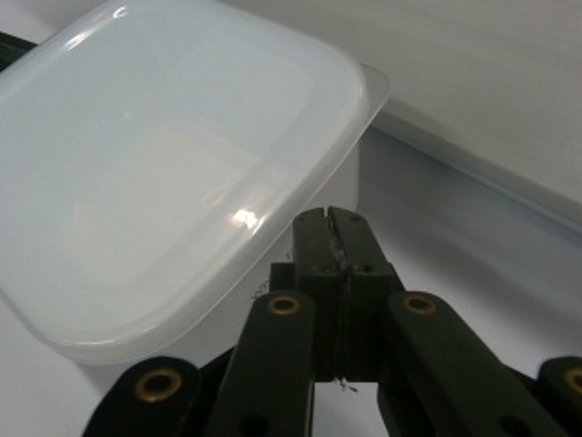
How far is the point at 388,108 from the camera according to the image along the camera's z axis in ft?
0.558

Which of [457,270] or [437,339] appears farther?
[457,270]

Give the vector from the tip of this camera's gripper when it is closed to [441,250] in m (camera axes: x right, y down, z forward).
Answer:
(0.048, 0.006, 0.037)

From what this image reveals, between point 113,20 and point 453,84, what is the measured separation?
147mm

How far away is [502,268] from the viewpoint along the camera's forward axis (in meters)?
0.142

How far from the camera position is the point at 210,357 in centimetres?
13.8

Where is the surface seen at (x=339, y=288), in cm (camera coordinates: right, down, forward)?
(0.9, 1.4, 7.8)

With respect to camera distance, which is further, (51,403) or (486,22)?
(486,22)

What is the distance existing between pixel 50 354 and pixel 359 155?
151 mm

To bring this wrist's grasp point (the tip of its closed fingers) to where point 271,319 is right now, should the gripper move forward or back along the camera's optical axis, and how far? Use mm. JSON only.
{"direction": "back", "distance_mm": 45}

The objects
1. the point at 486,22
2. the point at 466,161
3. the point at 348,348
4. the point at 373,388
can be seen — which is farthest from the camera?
the point at 486,22

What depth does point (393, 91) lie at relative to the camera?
0.571 feet

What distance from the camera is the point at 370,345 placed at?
3.03 inches

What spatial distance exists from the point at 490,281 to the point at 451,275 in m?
0.013

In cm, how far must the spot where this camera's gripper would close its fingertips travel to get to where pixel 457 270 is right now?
6.3

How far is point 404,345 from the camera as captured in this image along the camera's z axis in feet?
0.206

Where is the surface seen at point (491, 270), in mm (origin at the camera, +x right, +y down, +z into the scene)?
(73, 19, 143)

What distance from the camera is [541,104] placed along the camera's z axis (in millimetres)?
157

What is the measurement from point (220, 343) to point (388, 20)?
0.172m

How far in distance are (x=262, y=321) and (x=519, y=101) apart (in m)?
0.150

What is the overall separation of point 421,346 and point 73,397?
0.139 metres

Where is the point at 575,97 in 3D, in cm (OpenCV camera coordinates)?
(11.4, -4.8, 15.6)

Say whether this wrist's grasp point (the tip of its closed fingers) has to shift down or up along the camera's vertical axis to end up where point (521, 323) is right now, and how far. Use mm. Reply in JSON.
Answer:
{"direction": "down", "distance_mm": 29}

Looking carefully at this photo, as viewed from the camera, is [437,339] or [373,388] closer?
[437,339]

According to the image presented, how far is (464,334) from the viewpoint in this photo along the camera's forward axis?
0.063 metres

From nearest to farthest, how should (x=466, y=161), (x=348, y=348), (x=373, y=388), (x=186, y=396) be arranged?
1. (x=186, y=396)
2. (x=348, y=348)
3. (x=373, y=388)
4. (x=466, y=161)

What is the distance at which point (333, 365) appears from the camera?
7.8 cm
